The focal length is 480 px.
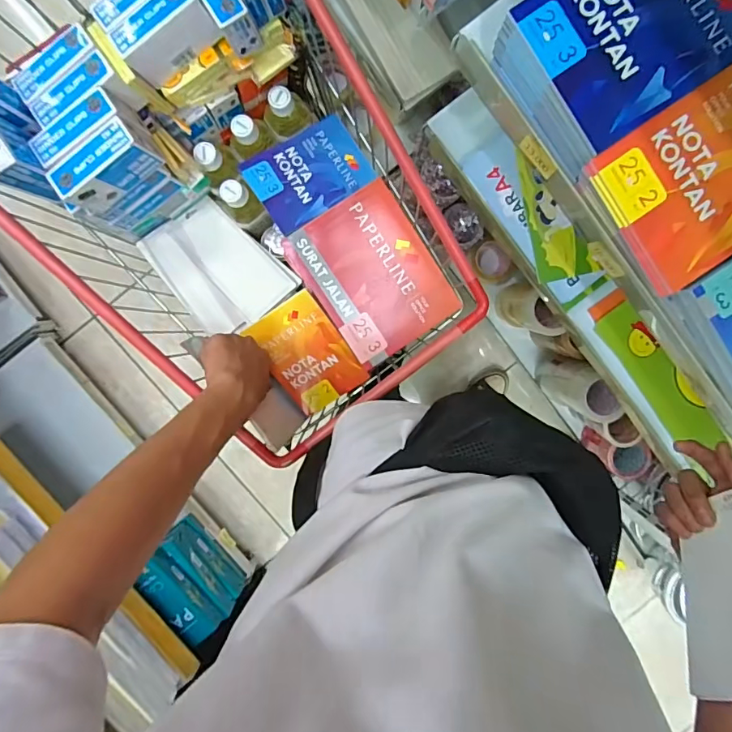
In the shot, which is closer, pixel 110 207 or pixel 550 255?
pixel 110 207

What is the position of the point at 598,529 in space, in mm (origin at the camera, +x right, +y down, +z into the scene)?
(201, 139, 415)

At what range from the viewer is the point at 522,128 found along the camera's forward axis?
51.1 centimetres

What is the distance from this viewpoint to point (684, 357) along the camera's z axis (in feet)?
1.78

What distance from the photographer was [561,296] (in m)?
0.81

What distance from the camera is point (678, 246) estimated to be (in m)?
0.46

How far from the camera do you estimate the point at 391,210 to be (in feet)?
2.06

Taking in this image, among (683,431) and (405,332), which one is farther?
(683,431)

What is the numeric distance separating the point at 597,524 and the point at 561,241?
52.7cm

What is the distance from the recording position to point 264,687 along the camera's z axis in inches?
9.65

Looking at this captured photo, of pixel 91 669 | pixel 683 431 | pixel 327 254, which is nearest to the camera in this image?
pixel 91 669

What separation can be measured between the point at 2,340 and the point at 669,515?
142.1 centimetres

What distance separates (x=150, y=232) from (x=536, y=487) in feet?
2.00

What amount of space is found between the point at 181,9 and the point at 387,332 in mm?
427

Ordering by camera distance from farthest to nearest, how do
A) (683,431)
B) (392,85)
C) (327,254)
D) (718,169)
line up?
1. (683,431)
2. (392,85)
3. (327,254)
4. (718,169)

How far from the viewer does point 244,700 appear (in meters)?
0.23

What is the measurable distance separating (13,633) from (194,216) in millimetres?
562

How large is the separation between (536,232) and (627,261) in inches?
12.07

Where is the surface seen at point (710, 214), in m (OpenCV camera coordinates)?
(0.345, -0.152, 0.450)

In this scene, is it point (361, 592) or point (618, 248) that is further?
point (618, 248)

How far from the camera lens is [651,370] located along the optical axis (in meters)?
0.85

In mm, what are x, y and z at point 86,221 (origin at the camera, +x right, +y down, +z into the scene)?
(-347, -183, 603)

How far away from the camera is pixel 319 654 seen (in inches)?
10.52
